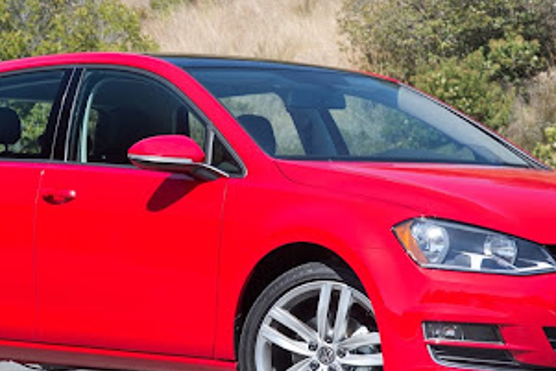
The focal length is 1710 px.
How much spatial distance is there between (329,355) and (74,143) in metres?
1.89

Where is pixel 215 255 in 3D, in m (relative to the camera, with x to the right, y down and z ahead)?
(-0.27, 0.30, 7.32)

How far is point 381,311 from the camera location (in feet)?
22.1

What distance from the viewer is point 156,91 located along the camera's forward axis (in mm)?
7994

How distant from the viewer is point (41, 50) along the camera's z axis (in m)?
28.6

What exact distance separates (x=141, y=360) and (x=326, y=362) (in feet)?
3.46

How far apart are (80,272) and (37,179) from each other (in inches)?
22.0

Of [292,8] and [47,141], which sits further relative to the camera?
[292,8]

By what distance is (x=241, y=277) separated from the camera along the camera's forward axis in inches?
284

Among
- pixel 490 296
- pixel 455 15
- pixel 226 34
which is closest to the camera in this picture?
pixel 490 296

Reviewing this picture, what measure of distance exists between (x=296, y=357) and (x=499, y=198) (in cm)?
108

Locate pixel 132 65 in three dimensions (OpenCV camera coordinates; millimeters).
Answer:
(-692, -570, 8113)

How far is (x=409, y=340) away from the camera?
665 cm

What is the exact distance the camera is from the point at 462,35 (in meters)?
28.3

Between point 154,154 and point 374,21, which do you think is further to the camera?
point 374,21

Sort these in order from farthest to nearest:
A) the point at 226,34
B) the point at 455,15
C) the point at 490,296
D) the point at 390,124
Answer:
1. the point at 226,34
2. the point at 455,15
3. the point at 390,124
4. the point at 490,296

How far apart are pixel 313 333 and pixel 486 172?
114cm

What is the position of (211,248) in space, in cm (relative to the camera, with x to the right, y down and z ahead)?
(-28, 27, 733)

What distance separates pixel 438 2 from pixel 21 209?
20872mm

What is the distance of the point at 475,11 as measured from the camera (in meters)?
28.0

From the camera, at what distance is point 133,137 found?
8.00 m

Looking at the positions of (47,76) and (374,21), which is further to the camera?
(374,21)

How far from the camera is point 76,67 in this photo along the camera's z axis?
329 inches
